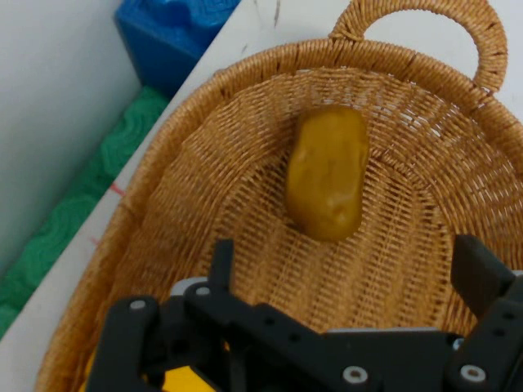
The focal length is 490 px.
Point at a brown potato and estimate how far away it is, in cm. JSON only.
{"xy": [327, 172], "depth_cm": 31.6}
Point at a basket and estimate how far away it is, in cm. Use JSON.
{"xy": [204, 163], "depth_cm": 34.8}
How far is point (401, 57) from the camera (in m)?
0.321
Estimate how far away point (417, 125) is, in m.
0.362
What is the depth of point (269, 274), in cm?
34.5
